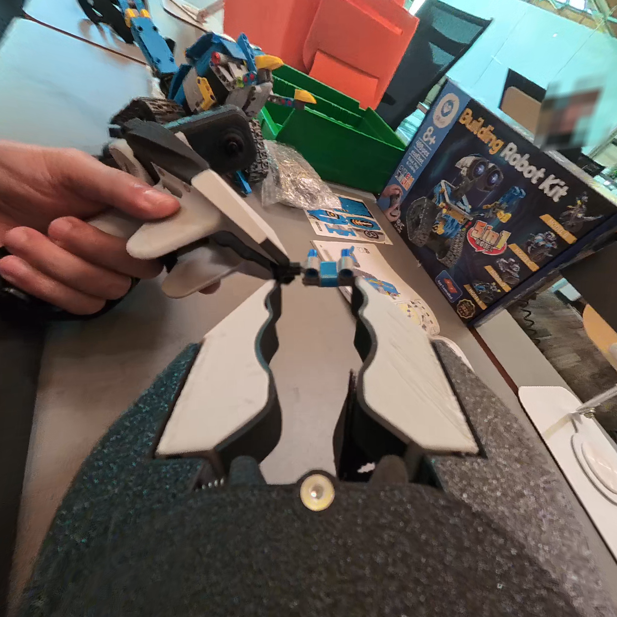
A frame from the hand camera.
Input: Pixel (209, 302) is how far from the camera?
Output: Roughly 27 centimeters.
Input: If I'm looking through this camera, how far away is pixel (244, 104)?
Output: I'd say 30 centimeters.
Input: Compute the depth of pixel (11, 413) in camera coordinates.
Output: Close to 16 centimeters.
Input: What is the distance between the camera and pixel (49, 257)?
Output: About 16 centimeters.
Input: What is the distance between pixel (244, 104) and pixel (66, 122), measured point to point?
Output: I'd say 21 centimeters.
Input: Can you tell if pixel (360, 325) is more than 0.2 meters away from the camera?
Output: No
